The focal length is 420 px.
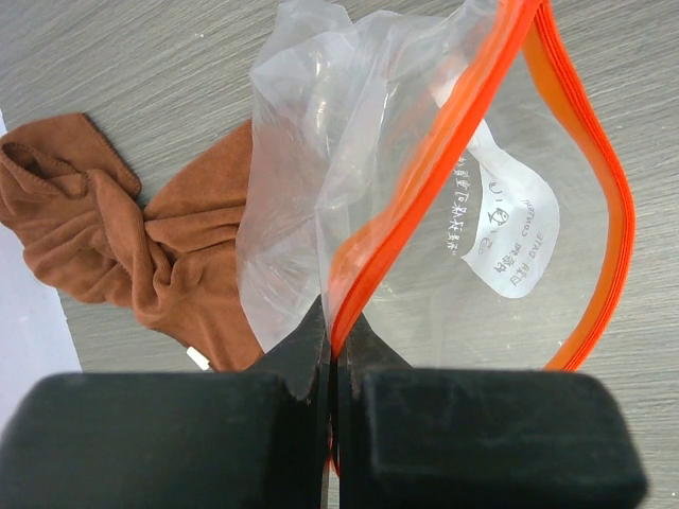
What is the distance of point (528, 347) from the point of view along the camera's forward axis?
0.301 m

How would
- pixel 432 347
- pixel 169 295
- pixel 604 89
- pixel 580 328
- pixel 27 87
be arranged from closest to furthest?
1. pixel 604 89
2. pixel 580 328
3. pixel 432 347
4. pixel 169 295
5. pixel 27 87

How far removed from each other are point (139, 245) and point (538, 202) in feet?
1.082

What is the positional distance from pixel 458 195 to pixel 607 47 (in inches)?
4.90

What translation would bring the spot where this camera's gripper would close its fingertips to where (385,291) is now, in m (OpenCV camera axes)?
(0.039, 0.011, 0.183)

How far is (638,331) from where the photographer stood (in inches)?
10.78

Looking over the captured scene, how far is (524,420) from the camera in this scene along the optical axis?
0.032 m

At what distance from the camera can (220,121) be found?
35.8 centimetres

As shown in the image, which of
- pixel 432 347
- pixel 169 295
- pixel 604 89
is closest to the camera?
pixel 604 89

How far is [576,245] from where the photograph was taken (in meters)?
0.278

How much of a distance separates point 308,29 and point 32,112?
33.0cm

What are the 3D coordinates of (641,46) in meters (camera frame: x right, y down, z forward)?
(0.180, -0.126, 0.246)

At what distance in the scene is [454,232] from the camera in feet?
0.998

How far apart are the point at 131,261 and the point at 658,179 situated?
413 millimetres

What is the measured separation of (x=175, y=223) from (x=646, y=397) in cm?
38.5

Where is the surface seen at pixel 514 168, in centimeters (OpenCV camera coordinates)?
(11.9, -6.0, 28.2)

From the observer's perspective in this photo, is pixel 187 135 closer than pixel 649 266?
No

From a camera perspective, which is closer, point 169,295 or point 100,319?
point 169,295

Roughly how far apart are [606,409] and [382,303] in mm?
304

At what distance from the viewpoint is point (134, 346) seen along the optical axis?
0.445 meters

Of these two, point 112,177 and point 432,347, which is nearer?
point 432,347

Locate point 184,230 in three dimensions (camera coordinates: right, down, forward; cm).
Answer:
(-13.7, -2.3, 36.6)

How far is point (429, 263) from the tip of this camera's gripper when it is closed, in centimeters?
18.1

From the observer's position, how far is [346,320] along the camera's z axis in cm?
11.4

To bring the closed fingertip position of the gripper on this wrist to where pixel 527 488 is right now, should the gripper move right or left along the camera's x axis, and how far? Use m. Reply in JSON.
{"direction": "right", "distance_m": 0.016}

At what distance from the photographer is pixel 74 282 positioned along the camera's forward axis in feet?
1.373

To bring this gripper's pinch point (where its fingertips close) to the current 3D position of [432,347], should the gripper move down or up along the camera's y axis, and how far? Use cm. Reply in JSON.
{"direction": "down", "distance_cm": 5.4}
